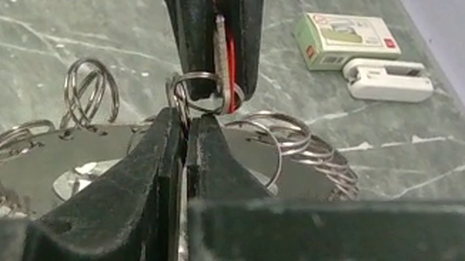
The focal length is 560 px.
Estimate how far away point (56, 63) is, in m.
0.51
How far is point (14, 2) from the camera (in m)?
0.53
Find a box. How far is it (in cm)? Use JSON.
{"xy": [330, 37], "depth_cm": 60.5}
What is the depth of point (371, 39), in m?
0.63
